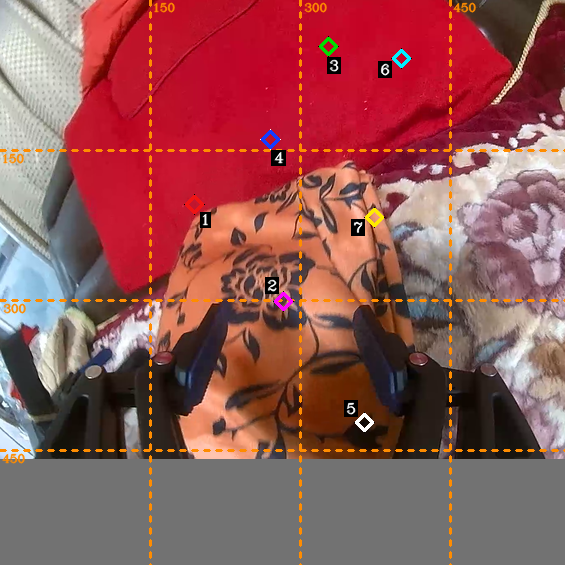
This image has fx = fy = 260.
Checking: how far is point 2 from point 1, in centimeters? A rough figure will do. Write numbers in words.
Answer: Thirty-one centimetres
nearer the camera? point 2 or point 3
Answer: Point 2
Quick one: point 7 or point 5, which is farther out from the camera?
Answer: Point 7
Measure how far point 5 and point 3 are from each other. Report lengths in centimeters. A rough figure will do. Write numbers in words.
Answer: Thirty-nine centimetres
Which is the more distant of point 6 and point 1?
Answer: Point 1
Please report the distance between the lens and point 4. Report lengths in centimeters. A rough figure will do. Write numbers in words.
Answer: Thirty-four centimetres
